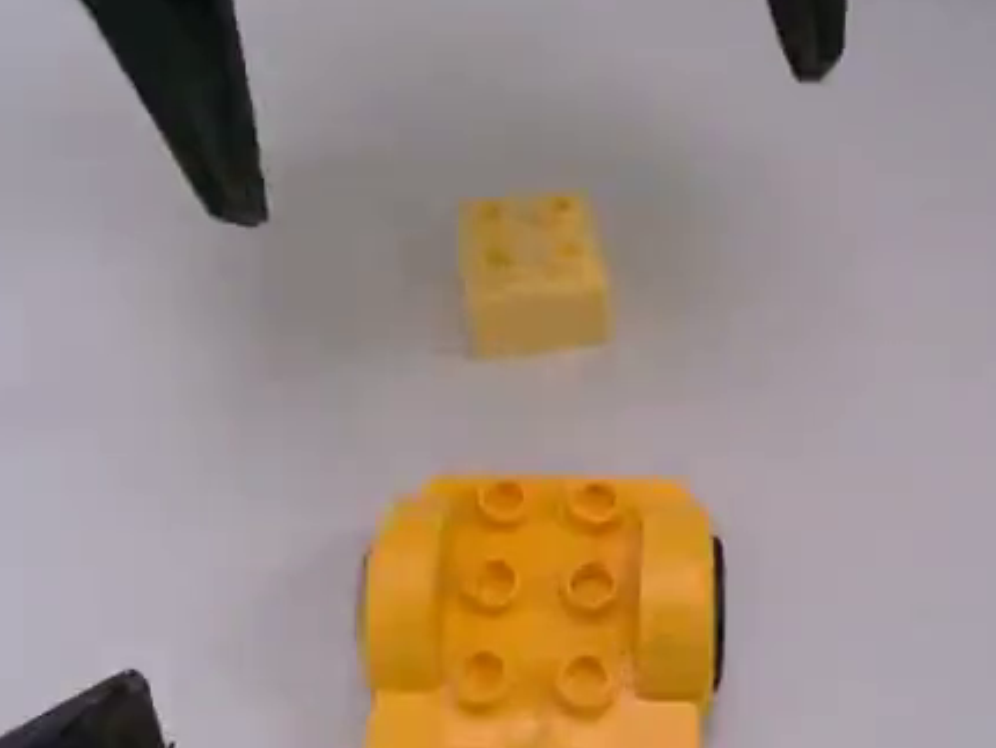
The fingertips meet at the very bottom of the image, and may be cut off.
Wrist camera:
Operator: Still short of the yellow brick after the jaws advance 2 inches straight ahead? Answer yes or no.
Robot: yes
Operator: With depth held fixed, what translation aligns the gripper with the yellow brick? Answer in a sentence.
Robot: Lining the jaws up with the yellow brick requires a translation of 0.6 inches to the left and 0.2 inches up.
